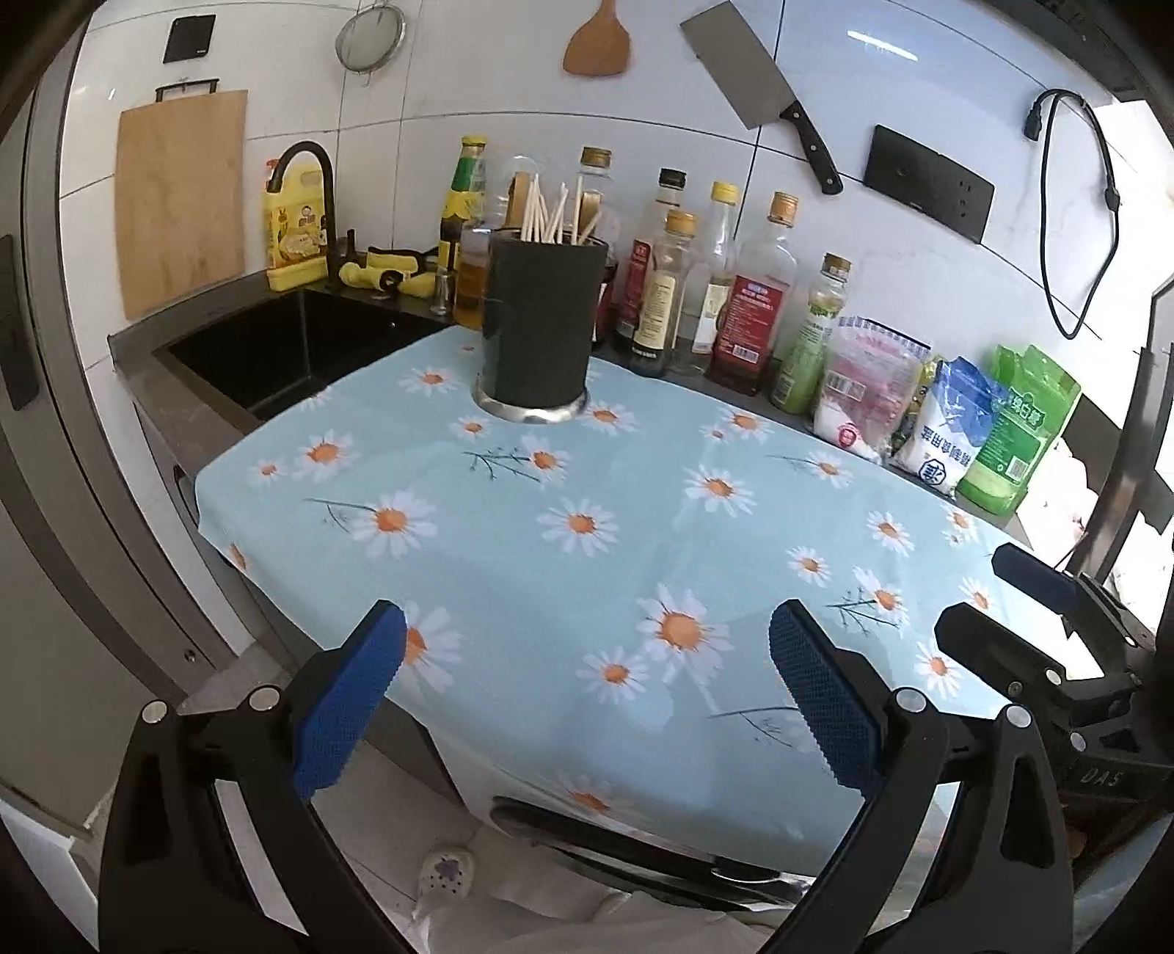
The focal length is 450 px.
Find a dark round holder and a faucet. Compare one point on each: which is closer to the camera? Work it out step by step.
Dark round holder: at (540, 289), depth: about 34.4 cm
Faucet: at (312, 147), depth: about 46.7 cm
Comparison: 34.4 < 46.7
Answer: dark round holder
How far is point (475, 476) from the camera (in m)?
0.342
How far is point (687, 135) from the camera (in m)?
0.443
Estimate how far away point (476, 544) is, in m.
0.290
